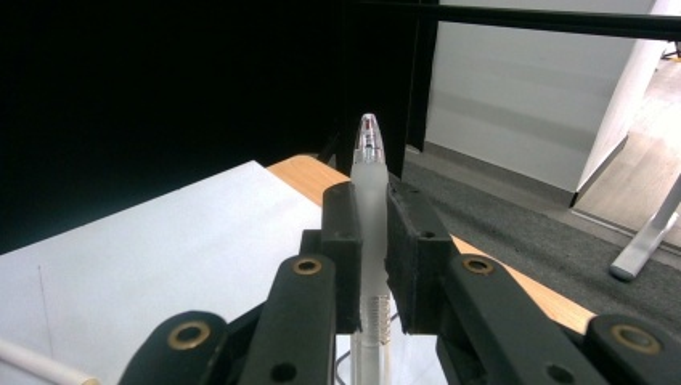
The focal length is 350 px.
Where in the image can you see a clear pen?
(370, 183)

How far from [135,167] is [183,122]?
0.581ft

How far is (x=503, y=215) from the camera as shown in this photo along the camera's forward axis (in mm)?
1454

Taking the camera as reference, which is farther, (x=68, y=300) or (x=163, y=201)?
(x=163, y=201)

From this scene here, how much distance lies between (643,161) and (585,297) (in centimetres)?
111.1

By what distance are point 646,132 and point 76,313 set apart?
269.9cm

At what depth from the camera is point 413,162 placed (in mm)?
1836

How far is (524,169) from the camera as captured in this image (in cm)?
153.7

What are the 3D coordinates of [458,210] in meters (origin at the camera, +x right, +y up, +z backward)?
(0.508, -0.083, -1.495)

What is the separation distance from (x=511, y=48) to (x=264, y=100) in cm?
98.2

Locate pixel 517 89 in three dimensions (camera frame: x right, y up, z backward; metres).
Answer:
(0.724, 0.418, -1.411)

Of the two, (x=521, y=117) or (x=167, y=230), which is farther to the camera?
(x=521, y=117)

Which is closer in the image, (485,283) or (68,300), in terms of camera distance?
(485,283)

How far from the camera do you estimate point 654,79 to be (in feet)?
9.13

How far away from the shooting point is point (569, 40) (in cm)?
121.7

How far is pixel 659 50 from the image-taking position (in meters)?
1.45

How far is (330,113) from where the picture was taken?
1417mm

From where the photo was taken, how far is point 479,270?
0.07 m
